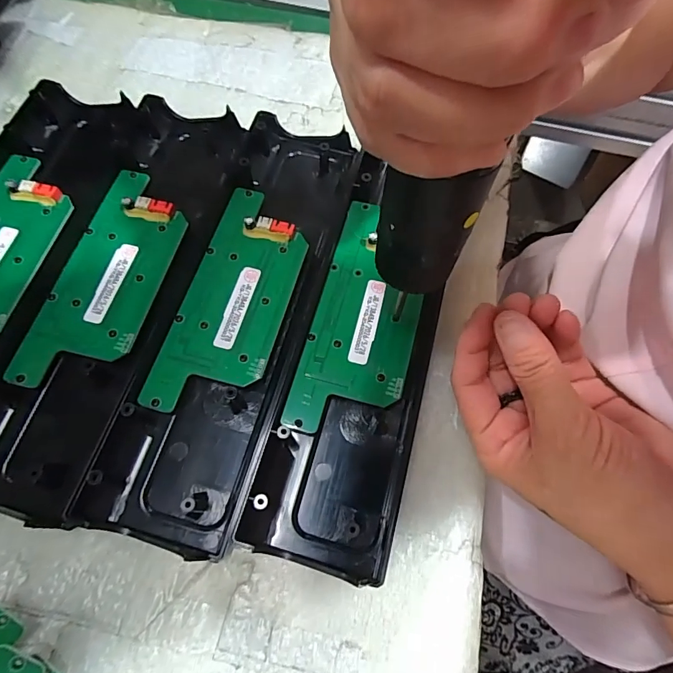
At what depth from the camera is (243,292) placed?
0.231m

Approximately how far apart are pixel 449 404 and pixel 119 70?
1.064 ft

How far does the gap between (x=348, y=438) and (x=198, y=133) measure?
0.723 ft

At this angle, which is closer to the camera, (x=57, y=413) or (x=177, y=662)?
(x=177, y=662)

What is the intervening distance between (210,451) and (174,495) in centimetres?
2.5

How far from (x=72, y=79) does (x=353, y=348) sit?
28.5cm

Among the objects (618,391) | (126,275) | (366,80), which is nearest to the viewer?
(366,80)

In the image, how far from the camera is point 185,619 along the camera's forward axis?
0.182 m

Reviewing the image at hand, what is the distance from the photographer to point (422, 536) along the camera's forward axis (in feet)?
0.643

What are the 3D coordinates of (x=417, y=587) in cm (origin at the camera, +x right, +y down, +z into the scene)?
(3.6, 11.1, 18.8)

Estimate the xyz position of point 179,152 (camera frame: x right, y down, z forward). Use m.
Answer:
(-0.103, -0.120, 0.278)

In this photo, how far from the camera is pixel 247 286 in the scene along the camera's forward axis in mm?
233

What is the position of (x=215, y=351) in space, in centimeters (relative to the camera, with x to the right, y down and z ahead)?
(-6.2, 0.8, 21.8)

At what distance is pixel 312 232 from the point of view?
0.817ft

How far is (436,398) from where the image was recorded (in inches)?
8.78

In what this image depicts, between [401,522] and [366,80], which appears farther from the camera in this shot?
[401,522]

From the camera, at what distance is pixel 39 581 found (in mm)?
187

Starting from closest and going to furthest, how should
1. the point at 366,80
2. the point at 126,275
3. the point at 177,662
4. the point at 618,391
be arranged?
the point at 366,80 < the point at 177,662 < the point at 618,391 < the point at 126,275

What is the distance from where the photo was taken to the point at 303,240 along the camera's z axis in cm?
24.6

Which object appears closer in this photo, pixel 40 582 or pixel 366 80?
pixel 366 80

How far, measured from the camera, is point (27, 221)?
245mm

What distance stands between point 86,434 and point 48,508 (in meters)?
0.034
